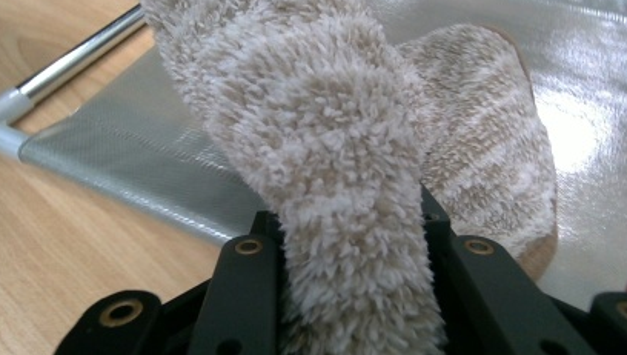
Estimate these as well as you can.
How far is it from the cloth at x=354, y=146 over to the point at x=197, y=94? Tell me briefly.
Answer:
roughly 0.040 m
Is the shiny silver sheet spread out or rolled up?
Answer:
The silver sheet is spread out.
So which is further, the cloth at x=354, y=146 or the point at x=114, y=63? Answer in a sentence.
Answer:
The point at x=114, y=63 is further away.
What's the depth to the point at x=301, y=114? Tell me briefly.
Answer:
About 0.073 m from the camera.
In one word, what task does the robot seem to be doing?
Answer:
Grasping
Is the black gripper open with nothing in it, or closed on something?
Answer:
It looks closed on a fluffy beige item.
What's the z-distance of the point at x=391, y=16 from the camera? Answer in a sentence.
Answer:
It's roughly 0.210 m from the lens.
